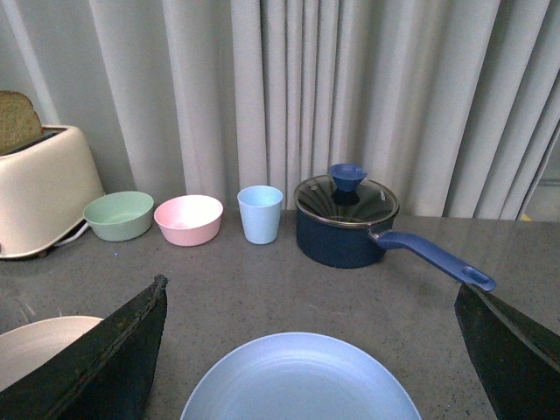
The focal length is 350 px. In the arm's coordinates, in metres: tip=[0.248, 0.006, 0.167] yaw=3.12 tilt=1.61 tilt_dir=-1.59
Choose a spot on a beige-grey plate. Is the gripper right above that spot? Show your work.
Beige-grey plate: pixel (28, 346)
Where the gripper would land: below the picture
Error right in the picture ~ -0.302 m
Error up in the picture ~ 0.198 m
Picture right, in the arm's axes = (cos(yaw), sin(yaw)) = (cos(3.12), sin(3.12)) = (-1.000, 0.022)
Picture up, in the arm's axes = (-sin(yaw), cos(yaw)) = (-0.022, -1.000)
Move = error right * picture right + error up * picture up = -0.302 * (-1.000, 0.022) + 0.198 * (-0.022, -1.000) = (0.298, -0.205) m
New position = tip + move = (0.248, 0.006) + (0.298, -0.205) = (0.546, -0.199) m
Length of the move = sqrt(0.298**2 + (-0.205)**2) = 0.362 m
Lined up (within 0.02 m)? 0.362 >= 0.02, so no
